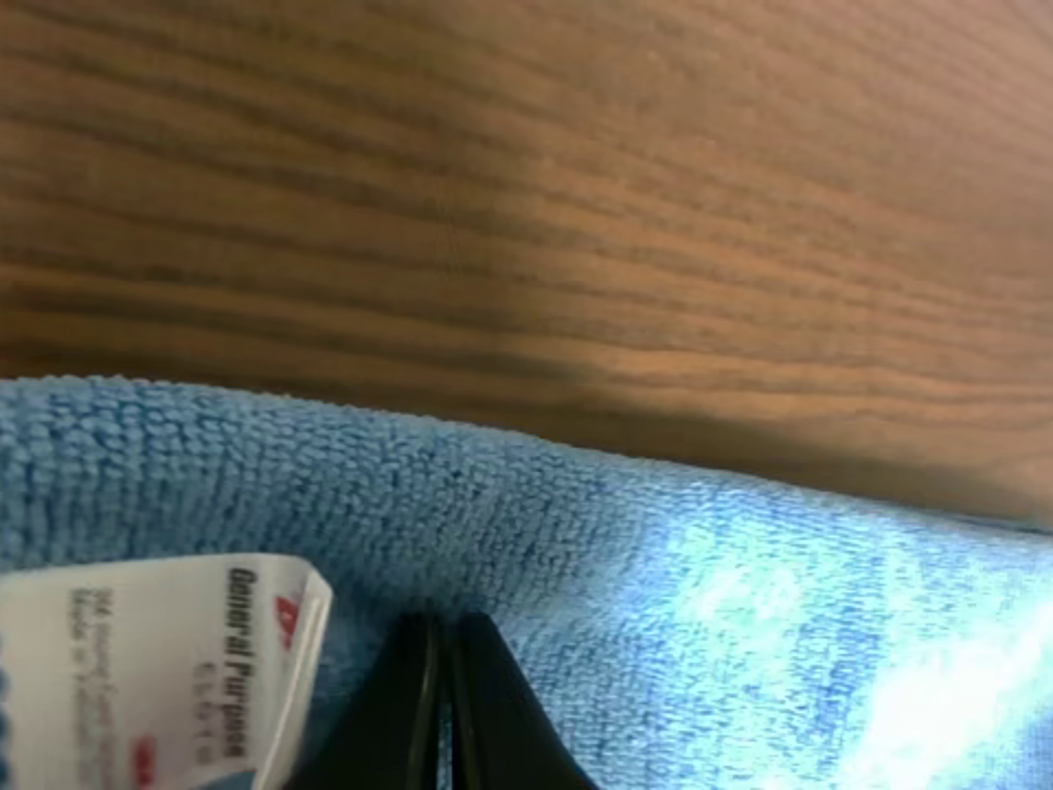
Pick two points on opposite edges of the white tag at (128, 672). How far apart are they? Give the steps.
True span ~ 3.2 cm
Edge pixels: (5, 672), (314, 672)
Span in the image = 314 - 5 = 309 px
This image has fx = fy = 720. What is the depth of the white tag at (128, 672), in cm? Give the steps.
Distance from the camera = focal length * true span / span in the image = 720 * 3.2 / 309 = 7.5 cm
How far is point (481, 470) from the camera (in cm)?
9.1
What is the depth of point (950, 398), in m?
0.187
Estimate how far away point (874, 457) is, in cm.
16.7
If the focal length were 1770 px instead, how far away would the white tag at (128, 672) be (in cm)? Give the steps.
Distance from the camera = focal length * true span / span in the image = 1770 * 3.2 / 309 = 18.3 cm
